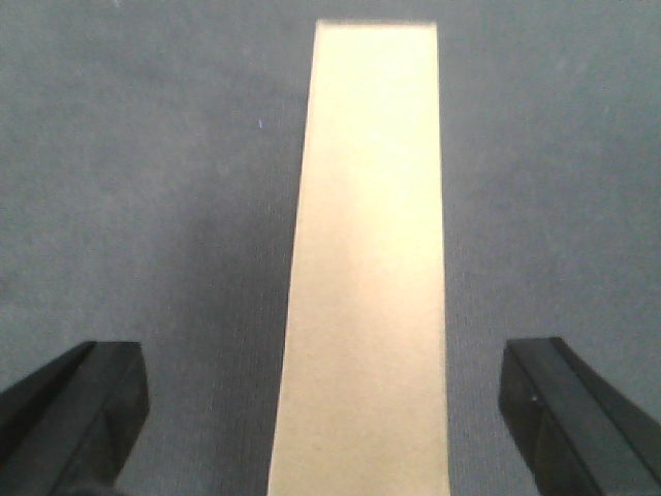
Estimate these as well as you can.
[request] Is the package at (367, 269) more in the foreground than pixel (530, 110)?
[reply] Yes.
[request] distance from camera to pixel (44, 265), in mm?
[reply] 330 mm.
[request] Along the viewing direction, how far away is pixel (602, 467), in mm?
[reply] 76 mm.
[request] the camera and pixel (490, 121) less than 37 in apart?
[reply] Yes.
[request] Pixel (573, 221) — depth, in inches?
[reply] 13.5 in.
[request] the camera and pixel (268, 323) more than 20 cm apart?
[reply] Yes.
